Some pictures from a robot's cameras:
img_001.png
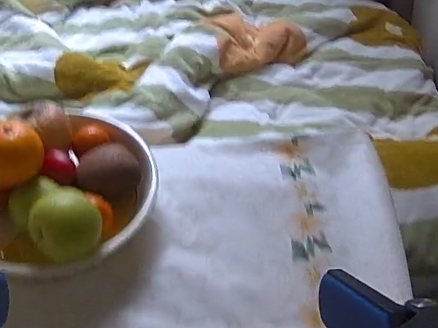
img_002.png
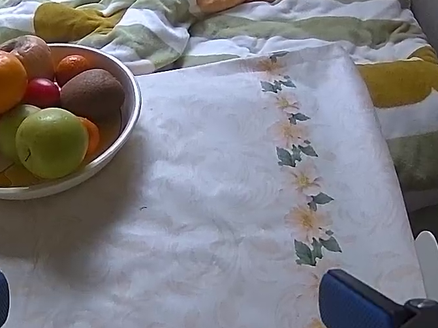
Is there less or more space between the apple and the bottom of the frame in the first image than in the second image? Less
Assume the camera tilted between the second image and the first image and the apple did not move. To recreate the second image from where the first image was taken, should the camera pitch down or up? Down
